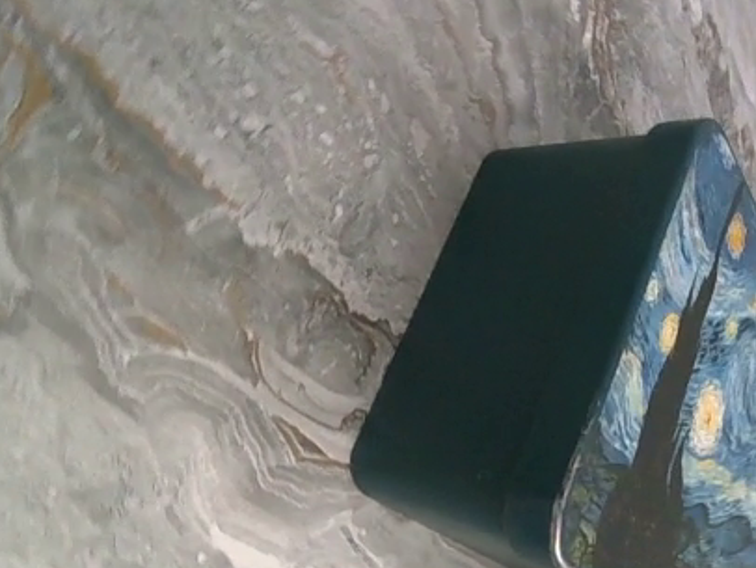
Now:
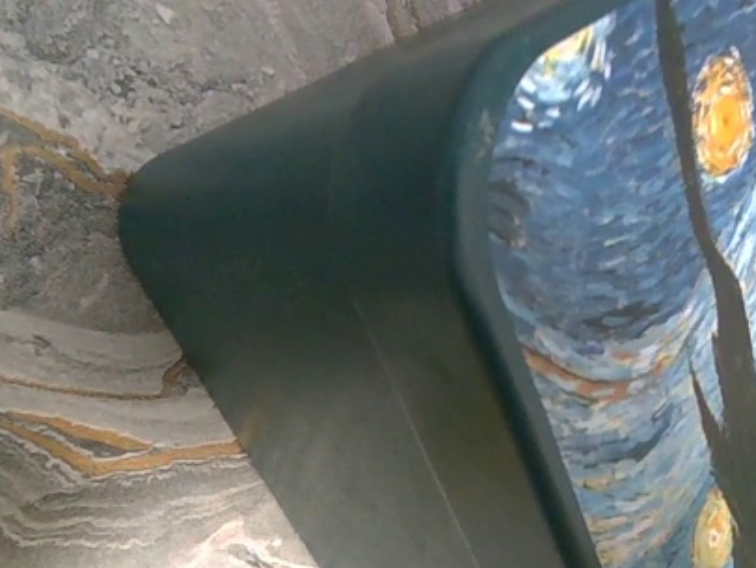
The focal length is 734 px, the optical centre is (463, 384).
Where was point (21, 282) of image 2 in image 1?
[303, 354]
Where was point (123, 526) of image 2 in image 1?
[303, 494]
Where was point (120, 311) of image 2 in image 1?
[335, 380]
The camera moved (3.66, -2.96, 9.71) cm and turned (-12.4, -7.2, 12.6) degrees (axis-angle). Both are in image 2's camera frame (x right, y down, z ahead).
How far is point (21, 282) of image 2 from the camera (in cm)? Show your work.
Same point in image 1: (303, 354)
Lens distortion: small
Corrected for the turn = (303, 354) rotated by (12.4, 7.2, -12.6) degrees = (374, 221)
Disparity in x = 374 - 21 = 353 px
Pixels from centre = 374 - 463 = -89 px
Depth = (focal length * move right - pixels from centre * move ahead) / disparity = (734 * 3.66 - (-89) * 9.71) / 353 = (2686.44 - (-864.19)) / 353 = 3550.63 / 353 = 10.1 cm
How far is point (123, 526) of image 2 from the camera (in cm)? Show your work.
Same point in image 1: (303, 494)
Lens distortion: small
Corrected for the turn = (303, 494) rotated by (12.4, 7.2, -12.6) degrees = (408, 356)
Disparity in x = 408 - 123 = 285 px
Pixels from centre = 408 - 463 = -55 px
Depth = (focal length * move right - pixels from centre * move ahead) / disparity = (734 * 3.66 - (-55) * 9.71) / 285 = (2686.44 - (-534.05)) / 285 = 3220.49 / 285 = 11.3 cm
